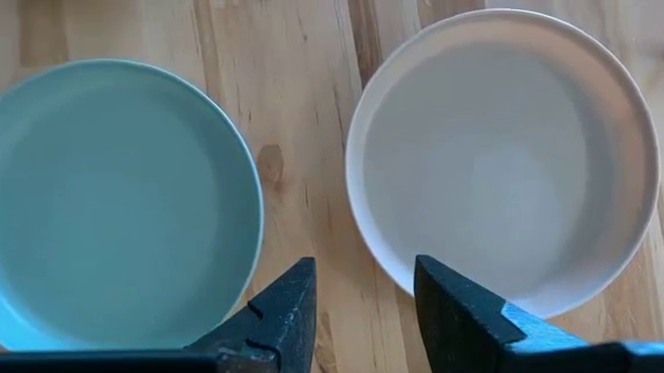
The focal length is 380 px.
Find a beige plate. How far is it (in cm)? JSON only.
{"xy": [504, 156], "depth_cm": 24.0}
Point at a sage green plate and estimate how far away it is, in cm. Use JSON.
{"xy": [107, 202], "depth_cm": 23.5}
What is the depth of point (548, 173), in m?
0.240
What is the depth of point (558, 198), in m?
0.240
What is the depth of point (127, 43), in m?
0.239
